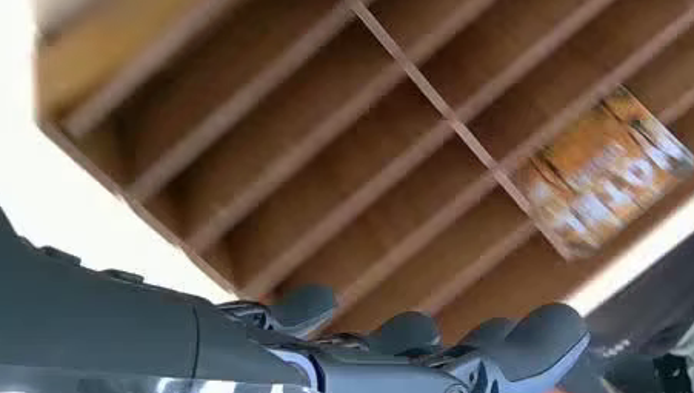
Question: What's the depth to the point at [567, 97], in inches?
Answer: Around 9 inches.

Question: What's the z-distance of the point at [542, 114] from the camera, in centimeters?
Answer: Around 24 centimeters.

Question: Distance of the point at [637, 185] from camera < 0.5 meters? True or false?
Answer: True.

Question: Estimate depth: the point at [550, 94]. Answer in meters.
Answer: Around 0.25 meters.

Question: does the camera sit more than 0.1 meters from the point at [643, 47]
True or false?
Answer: True.

